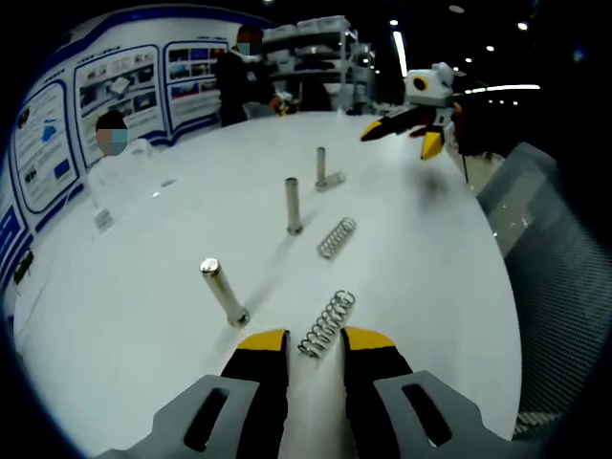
farthest of point (338,270) and point (467,201): Point (467,201)
farthest of point (158,163) and point (182,315): Point (158,163)
farthest of point (379,133) and point (244,108): Point (244,108)
